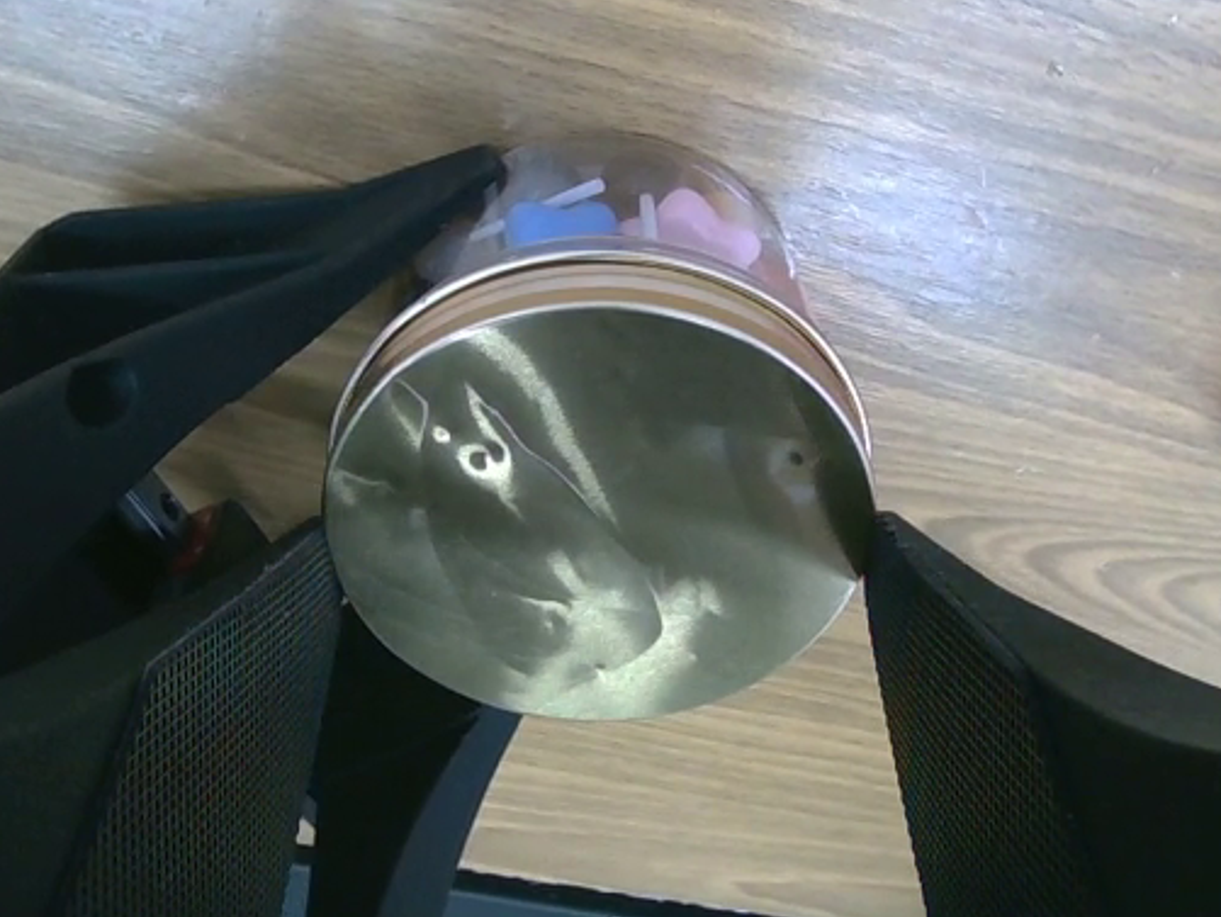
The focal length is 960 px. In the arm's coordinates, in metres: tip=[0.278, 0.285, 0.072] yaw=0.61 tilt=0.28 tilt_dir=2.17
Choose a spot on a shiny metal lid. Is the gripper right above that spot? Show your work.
Shiny metal lid: at (599, 480)
Going straight down, the gripper lands at: (602, 537)
Gap right in the image: about 0.001 m
Gap up in the image: about 0.017 m
Image right, in the arm's axes = (cos(yaw), sin(yaw)) = (cos(0.61), sin(0.61)) = (0.820, 0.573)
Image up, in the arm's axes = (-sin(yaw), cos(yaw)) = (-0.573, 0.820)
Move = gap right * image right + gap up * image up = 0.001 * (0.820, 0.573) + 0.017 * (-0.573, 0.820) = (-0.009, 0.015) m
Target = tip + move = (0.278, 0.285) + (-0.009, 0.015) = (0.269, 0.300) m
Length of the move = sqrt((-0.009)^2 + 0.015^2) = 0.017 m
Lined up (within 0.02 m)? 0.017 < 0.02, so yes
